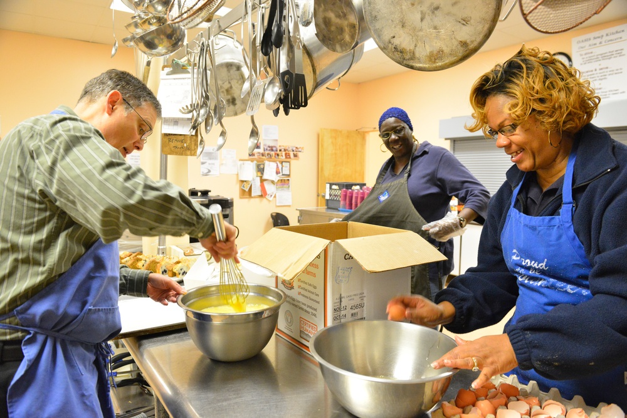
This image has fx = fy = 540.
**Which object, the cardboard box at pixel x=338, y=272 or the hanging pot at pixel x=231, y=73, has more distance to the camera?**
hanging pot

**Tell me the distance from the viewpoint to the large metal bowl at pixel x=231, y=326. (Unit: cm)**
131

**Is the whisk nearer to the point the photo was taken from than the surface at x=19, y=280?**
No

